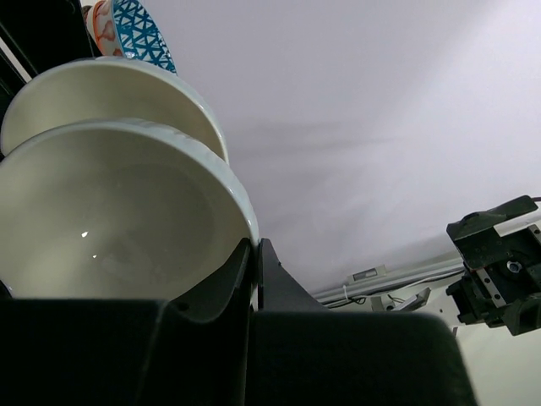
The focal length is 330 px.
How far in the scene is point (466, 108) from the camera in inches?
25.32

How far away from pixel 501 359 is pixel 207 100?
4.060 ft

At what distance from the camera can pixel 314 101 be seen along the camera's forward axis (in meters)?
0.62

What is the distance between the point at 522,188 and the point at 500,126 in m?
0.19

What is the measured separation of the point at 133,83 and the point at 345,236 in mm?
707

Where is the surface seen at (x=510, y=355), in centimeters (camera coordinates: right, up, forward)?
(80.2, -49.9, 108.6)

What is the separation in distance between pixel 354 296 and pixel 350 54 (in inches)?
23.52

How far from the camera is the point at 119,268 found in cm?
16.9

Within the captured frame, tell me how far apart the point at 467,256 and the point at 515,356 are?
1005 millimetres

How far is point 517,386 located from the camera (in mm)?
1182

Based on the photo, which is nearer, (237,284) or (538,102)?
(237,284)

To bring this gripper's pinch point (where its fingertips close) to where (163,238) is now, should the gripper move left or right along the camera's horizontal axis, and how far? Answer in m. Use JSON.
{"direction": "left", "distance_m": 0.048}

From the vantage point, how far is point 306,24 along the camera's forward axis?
0.55 metres

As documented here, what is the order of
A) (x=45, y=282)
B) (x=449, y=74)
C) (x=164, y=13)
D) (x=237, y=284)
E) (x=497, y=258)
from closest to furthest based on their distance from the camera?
(x=237, y=284) < (x=45, y=282) < (x=497, y=258) < (x=164, y=13) < (x=449, y=74)

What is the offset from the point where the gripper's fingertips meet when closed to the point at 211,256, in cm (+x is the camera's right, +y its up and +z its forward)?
(-2.3, -0.8, 1.7)

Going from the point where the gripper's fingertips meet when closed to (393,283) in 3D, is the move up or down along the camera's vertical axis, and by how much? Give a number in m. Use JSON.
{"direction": "down", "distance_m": 0.189}

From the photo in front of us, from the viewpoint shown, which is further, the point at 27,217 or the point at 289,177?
the point at 289,177

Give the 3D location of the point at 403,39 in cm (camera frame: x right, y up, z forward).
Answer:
(23.3, 28.8, 56.9)

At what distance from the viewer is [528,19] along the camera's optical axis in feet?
1.85

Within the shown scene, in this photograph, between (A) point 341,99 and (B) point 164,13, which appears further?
(A) point 341,99

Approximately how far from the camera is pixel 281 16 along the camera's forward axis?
0.54 metres

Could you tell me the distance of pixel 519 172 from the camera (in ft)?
2.41

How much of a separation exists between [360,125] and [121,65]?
56.1 centimetres

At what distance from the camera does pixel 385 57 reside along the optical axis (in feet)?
1.92

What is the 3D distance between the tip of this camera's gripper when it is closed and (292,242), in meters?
0.67

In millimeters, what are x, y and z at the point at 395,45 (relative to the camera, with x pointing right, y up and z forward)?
(220, 280, 574)

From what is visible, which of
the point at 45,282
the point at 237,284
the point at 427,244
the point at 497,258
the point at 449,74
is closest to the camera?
the point at 237,284
